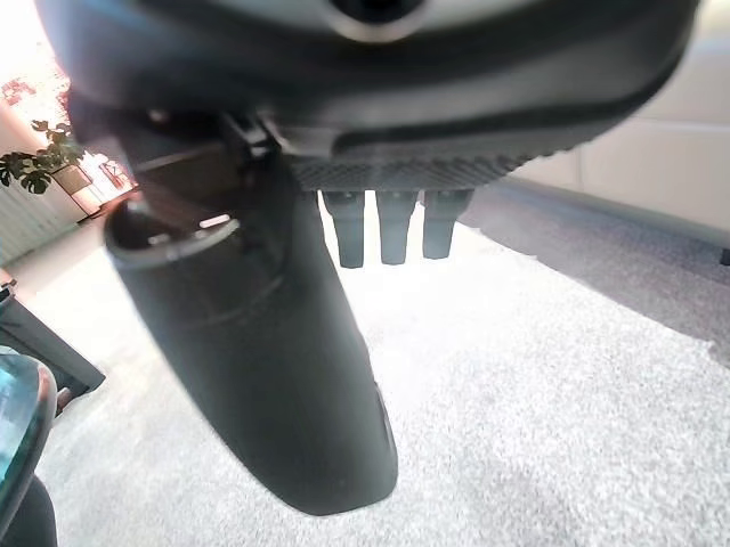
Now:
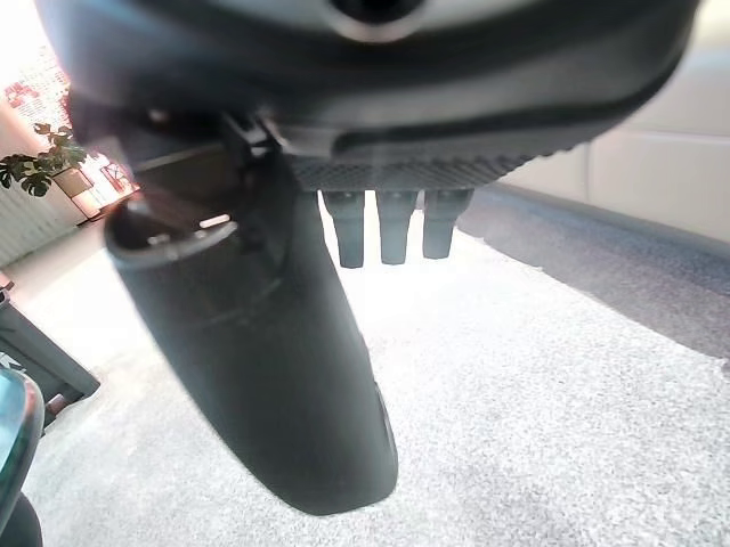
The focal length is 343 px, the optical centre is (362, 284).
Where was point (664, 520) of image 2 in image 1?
[649, 495]
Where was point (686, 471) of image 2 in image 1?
[671, 449]
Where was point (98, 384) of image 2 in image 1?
[103, 377]
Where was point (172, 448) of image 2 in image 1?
[177, 437]
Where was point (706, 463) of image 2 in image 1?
[691, 441]
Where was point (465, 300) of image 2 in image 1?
[461, 289]
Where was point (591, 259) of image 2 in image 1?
[584, 247]
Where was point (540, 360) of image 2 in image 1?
[532, 346]
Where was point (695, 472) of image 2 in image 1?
[680, 450]
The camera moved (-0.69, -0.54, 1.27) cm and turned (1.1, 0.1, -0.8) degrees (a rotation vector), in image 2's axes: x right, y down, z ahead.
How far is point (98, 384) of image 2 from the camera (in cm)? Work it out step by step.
In image 1: (103, 377)
Lens distortion: small
With the camera's turn undone = (103, 377) rotated by (-1.1, -0.1, 0.8) degrees = (99, 381)
Shift in y = 381 - 384 = -3 px, too small to triangulate
Depth by eye ≈ 92.4 cm
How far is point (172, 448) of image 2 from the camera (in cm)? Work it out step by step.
In image 1: (177, 437)
Lens distortion: small
With the camera's turn undone = (177, 437) rotated by (-1.1, -0.1, 0.8) degrees = (172, 442)
Shift in y = 442 - 448 = -6 px, too small to triangulate
Depth by eye ≈ 66.7 cm
